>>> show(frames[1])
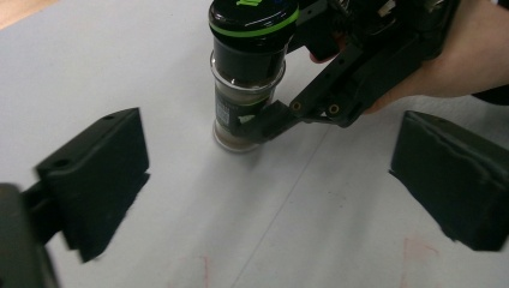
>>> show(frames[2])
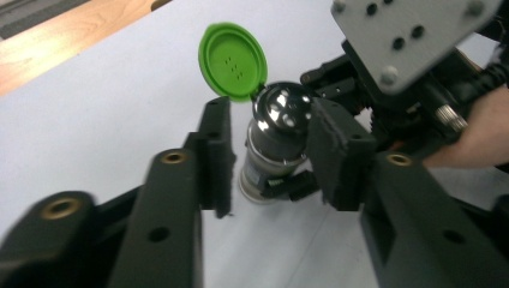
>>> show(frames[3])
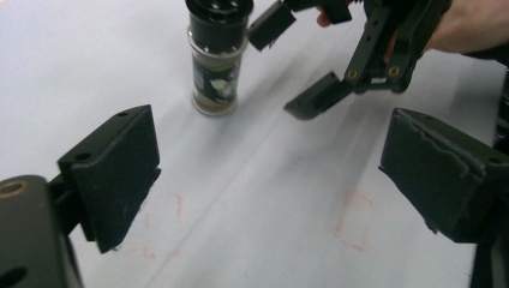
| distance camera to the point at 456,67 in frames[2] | 104mm. |
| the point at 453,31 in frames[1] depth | 136mm. |
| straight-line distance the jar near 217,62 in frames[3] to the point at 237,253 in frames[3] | 137mm. |
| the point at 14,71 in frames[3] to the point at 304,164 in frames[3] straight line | 269mm. |
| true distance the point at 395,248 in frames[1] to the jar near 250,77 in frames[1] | 155mm. |
